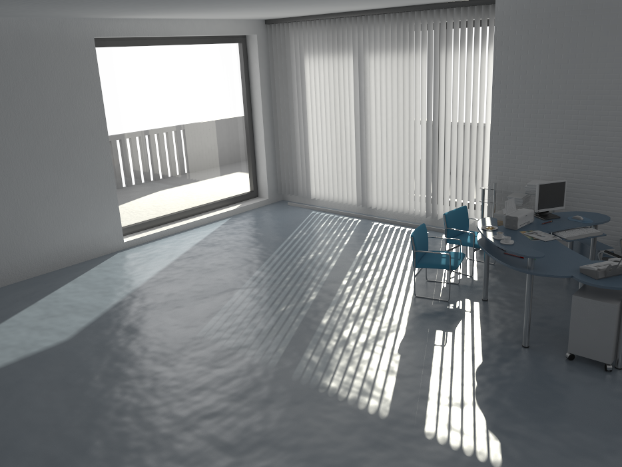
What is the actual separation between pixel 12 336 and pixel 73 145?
9.29 ft

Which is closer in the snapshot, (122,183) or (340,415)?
(340,415)

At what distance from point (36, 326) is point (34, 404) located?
162 centimetres

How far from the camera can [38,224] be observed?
7.69 metres

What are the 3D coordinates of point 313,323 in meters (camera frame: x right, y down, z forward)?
(0.03, 0.92, 6.04)

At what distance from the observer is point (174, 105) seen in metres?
9.35

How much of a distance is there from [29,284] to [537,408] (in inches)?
241

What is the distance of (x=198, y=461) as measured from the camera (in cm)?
409

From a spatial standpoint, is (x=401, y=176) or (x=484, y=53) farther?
(x=401, y=176)

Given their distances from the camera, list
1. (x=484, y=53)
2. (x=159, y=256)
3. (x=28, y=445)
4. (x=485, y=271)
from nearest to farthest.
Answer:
(x=28, y=445), (x=485, y=271), (x=484, y=53), (x=159, y=256)

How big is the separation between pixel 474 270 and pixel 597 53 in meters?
2.88

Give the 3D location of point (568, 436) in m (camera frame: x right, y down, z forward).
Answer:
(1.80, 1.42, 4.13)

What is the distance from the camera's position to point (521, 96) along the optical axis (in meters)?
7.47

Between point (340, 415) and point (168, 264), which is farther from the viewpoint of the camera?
point (168, 264)

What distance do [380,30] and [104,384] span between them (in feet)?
20.3

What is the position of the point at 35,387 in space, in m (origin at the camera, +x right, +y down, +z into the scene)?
(-2.37, 1.32, 5.13)

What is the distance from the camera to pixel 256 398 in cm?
478

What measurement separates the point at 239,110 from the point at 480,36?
4.27 m

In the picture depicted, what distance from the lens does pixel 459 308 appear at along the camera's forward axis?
621cm

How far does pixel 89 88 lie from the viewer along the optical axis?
790cm

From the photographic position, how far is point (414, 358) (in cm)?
526

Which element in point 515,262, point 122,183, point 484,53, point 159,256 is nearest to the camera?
point 515,262

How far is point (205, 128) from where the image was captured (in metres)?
9.88
